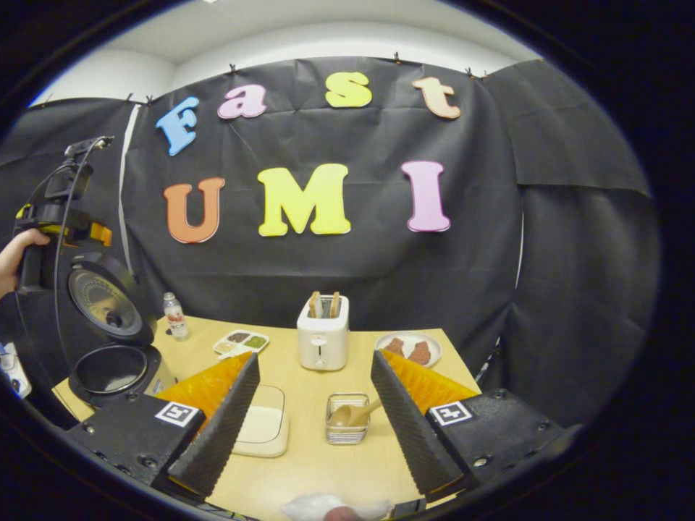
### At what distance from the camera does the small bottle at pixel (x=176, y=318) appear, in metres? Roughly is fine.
0.63 m.

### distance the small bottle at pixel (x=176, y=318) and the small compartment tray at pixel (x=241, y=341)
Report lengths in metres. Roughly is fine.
0.26 m.

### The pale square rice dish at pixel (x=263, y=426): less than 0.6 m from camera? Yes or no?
Yes.

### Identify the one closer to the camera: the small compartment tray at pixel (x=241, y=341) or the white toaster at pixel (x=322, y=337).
The white toaster.

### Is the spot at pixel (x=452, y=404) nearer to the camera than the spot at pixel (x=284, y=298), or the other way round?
The spot at pixel (x=452, y=404).

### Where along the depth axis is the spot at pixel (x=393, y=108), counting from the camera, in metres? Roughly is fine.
0.78 m.

